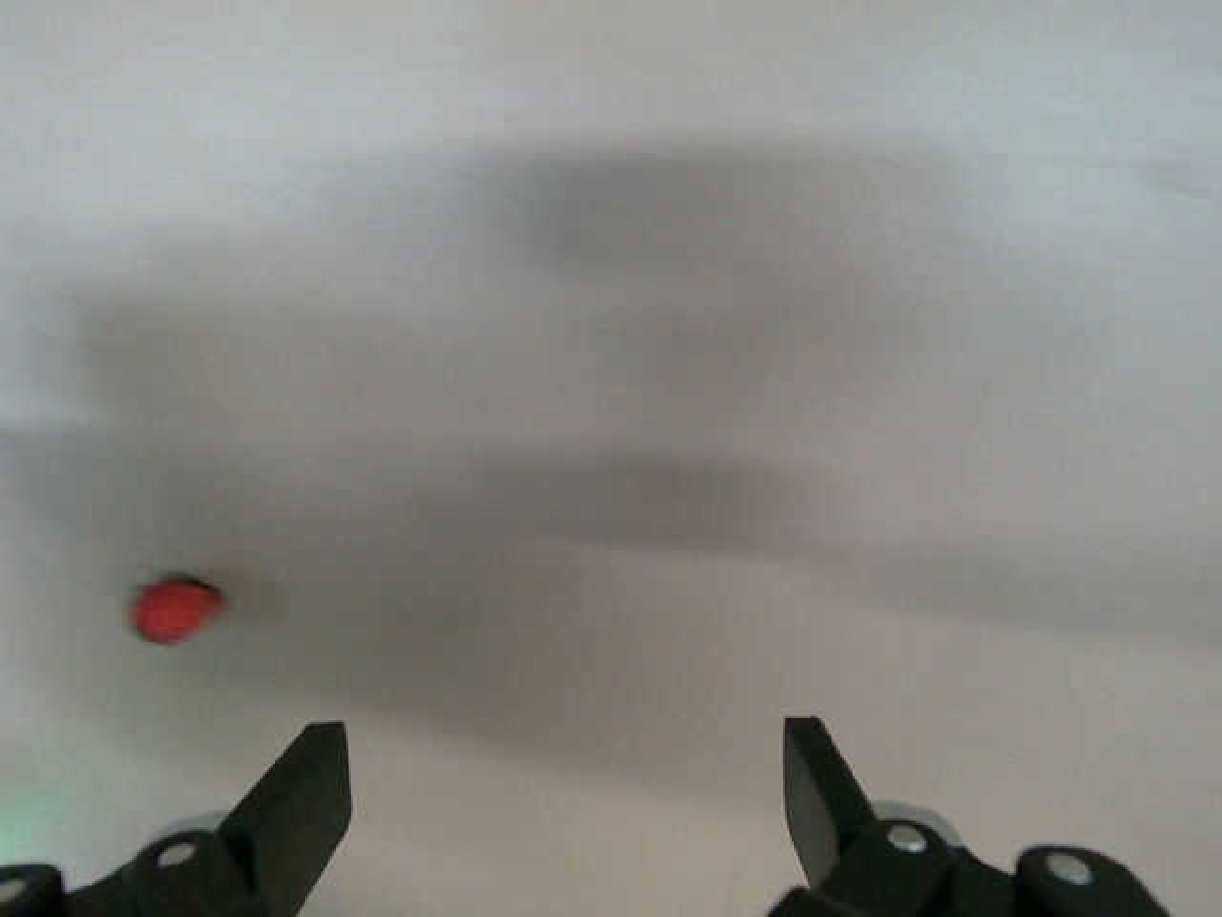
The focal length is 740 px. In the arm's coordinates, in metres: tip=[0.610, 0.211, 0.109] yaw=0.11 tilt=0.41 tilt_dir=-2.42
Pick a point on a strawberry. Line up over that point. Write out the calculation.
Strawberry: pixel (172, 608)
Where the gripper would land: (687, 526)
Gap right in the picture ~ -0.241 m
Gap up in the picture ~ -0.069 m
Picture right, in the arm's axes = (cos(yaw), sin(yaw)) = (cos(0.11), sin(0.11)) = (0.994, 0.110)
Picture up, in the arm's axes = (-sin(yaw), cos(yaw)) = (-0.110, 0.994)
Move = gap right * picture right + gap up * picture up = -0.241 * (0.994, 0.110) + (-0.069) * (-0.110, 0.994) = (-0.232, -0.095) m
New position = tip + move = (0.610, 0.211) + (-0.232, -0.095) = (0.378, 0.116) m
Length of the move = sqrt((-0.232)**2 + (-0.095)**2) = 0.251 m
Lined up already (within 0.02 m)? 0.251 >= 0.02, so no
